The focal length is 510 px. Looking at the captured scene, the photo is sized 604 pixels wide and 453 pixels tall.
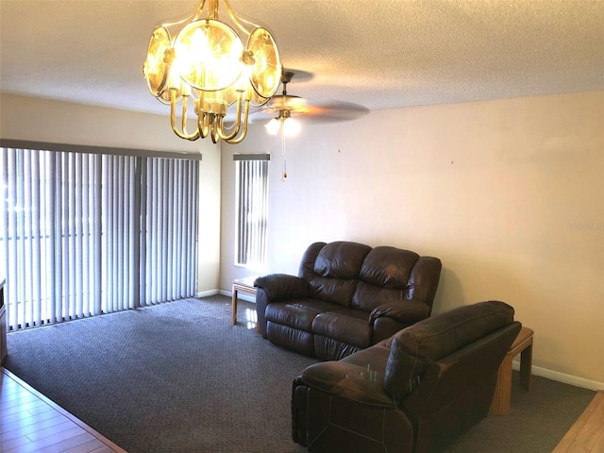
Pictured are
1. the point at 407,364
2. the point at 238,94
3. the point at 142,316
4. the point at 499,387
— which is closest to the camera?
the point at 238,94

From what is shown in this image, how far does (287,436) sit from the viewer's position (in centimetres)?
320

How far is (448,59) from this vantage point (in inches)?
124

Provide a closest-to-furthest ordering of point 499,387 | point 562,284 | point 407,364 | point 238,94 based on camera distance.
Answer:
point 238,94 < point 407,364 < point 499,387 < point 562,284

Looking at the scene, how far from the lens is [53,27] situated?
2.70 meters

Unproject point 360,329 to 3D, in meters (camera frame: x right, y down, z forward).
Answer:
(0.48, 0.86, 4.20)

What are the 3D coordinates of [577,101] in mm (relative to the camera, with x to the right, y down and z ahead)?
(2221, -1009, 4078)

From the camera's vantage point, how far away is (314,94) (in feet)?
14.7

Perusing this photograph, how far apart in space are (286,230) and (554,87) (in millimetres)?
3381

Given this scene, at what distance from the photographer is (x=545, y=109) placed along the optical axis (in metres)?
4.24

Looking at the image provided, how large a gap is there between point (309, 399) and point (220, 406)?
0.98 meters

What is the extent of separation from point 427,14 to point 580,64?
1457mm

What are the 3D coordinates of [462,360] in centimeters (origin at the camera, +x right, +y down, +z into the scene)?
(83, 69, 260)

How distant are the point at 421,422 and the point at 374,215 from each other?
9.93ft

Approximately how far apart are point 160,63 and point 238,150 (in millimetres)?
4918

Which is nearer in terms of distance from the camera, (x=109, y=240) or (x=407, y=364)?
(x=407, y=364)

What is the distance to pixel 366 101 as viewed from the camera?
4.79 meters

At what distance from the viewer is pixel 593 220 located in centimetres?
404

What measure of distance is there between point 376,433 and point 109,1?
2.46 metres

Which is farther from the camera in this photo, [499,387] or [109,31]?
[499,387]

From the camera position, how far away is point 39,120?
5.12m

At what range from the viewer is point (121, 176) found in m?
5.81
